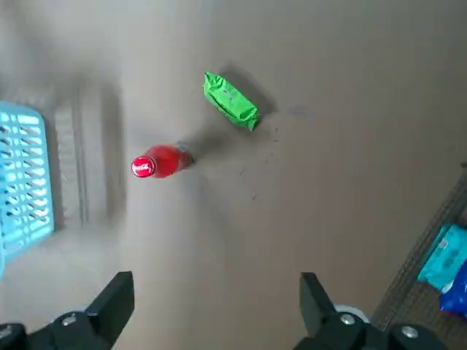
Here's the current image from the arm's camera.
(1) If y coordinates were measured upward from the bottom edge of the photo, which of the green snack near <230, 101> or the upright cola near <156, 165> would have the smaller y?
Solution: The upright cola.
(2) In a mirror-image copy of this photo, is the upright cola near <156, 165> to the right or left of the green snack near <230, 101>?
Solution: Right.
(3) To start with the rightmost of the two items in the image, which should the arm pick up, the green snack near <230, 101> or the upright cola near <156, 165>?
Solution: The green snack.
